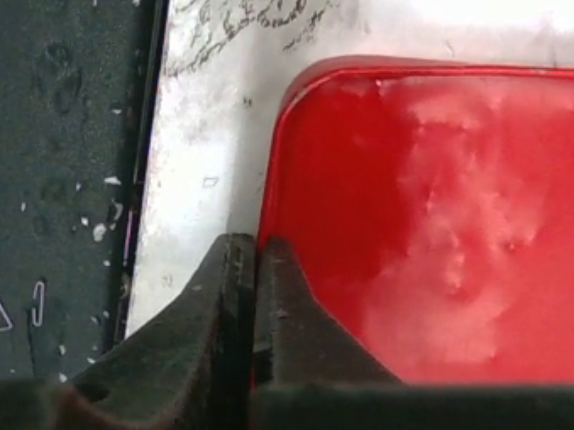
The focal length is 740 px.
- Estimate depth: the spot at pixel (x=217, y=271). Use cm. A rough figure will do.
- 12 centimetres.
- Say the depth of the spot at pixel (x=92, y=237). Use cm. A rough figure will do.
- 15 centimetres.
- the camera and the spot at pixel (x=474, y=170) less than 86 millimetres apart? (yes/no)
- No.
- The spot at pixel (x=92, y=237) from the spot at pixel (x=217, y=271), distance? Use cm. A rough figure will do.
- 5 centimetres.
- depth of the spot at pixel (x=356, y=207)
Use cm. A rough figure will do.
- 14 centimetres.
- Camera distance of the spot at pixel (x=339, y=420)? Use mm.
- 33 millimetres.
